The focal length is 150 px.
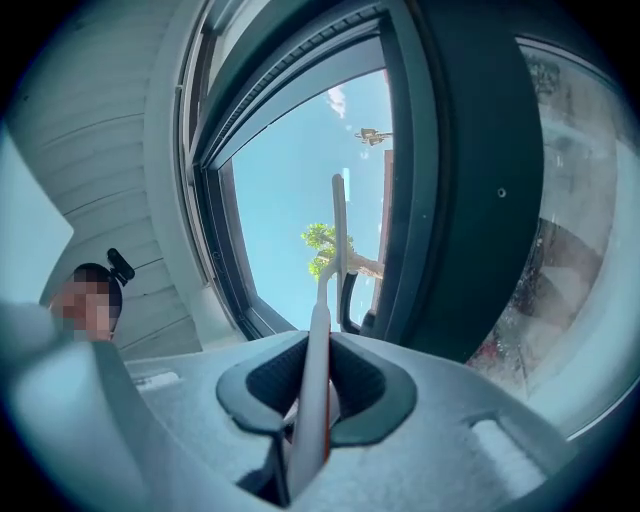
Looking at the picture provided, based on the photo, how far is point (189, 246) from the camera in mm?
1020

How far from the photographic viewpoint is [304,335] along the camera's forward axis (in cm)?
9.6

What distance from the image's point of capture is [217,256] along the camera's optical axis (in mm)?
597

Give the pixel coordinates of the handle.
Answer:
(320,345)

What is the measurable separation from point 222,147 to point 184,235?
3.484 feet

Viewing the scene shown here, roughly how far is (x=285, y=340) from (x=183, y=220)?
140.8cm

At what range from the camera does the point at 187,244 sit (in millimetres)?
1012

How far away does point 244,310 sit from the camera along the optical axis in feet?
2.476

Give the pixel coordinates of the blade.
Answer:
(339, 215)

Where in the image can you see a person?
[93,295]

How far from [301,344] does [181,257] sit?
59.98 inches

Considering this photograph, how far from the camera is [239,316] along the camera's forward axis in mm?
735

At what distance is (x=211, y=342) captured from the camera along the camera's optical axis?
2.087ft

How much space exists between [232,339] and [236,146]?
835mm

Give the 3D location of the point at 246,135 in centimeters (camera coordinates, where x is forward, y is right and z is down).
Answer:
(28.6, -17.9, -29.7)

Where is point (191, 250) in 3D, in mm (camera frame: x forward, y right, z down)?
(1035, -1068, -65)

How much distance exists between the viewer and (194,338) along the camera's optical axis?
1.369 metres
